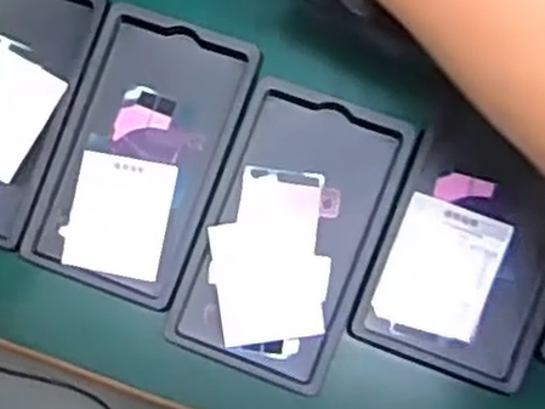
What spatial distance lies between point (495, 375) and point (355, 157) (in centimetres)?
14.0

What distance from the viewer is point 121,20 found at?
19.68 inches

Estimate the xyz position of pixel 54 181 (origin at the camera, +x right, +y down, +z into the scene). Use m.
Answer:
(-0.127, -0.014, 0.490)

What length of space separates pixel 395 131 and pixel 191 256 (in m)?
0.131

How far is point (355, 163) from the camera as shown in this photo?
50.2cm

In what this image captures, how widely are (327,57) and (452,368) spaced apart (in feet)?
0.620

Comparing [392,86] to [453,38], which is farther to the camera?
[392,86]

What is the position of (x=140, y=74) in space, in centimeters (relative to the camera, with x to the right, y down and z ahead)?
(-7.9, -7.7, 51.2)

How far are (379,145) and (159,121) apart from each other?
12.5cm

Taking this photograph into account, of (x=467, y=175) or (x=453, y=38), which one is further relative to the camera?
(x=467, y=175)

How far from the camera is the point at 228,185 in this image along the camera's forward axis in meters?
0.497

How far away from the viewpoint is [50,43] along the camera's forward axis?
51.5 centimetres

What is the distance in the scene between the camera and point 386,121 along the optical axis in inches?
19.54

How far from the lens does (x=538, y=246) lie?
0.491 meters

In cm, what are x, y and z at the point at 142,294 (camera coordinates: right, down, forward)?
(-7.4, 5.1, 48.4)

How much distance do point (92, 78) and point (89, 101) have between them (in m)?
0.014

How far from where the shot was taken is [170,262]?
48.7cm

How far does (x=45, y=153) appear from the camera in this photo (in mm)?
489

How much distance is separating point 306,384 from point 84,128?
193mm

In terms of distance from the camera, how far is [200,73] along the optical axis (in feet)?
1.673
